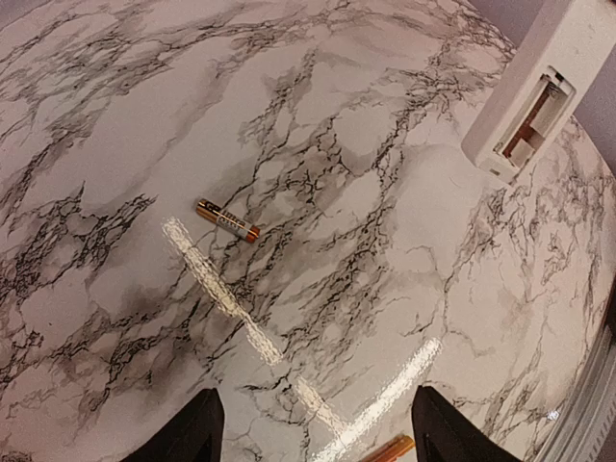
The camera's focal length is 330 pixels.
farther from camera (the spot at pixel [292, 173] vs the spot at pixel [128, 301]):
The spot at pixel [292, 173]
depth to the spot at pixel [298, 91]:
0.249 meters
Euclidean distance the spot at pixel [94, 148] to the spot at pixel [353, 258]:
0.205 meters
closer to camera (the spot at pixel [584, 300] vs the spot at pixel [353, 258]):
The spot at pixel [353, 258]
d(the spot at pixel [584, 300], the spot at pixel [128, 301]):
0.433 meters
